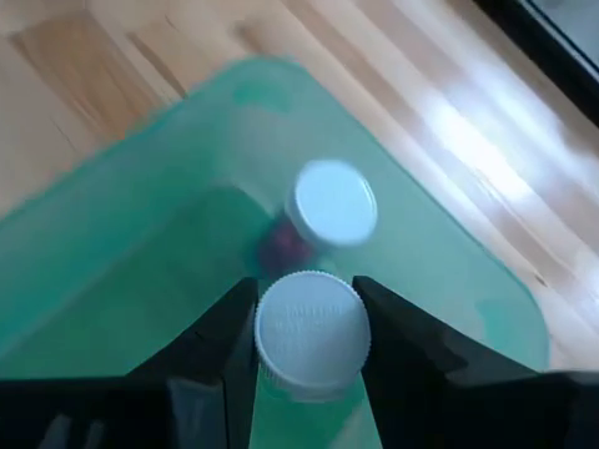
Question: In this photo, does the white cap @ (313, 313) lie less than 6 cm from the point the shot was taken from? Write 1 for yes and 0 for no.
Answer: 0

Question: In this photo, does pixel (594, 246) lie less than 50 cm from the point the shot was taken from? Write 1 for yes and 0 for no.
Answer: 1

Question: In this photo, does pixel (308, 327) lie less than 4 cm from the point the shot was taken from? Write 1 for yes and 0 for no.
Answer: 0

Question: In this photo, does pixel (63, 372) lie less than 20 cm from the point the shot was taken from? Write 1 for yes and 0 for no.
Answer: 1

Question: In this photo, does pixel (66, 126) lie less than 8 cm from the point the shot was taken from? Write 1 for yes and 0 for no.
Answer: 0

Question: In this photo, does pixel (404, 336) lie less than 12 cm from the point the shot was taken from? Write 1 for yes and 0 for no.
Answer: 1

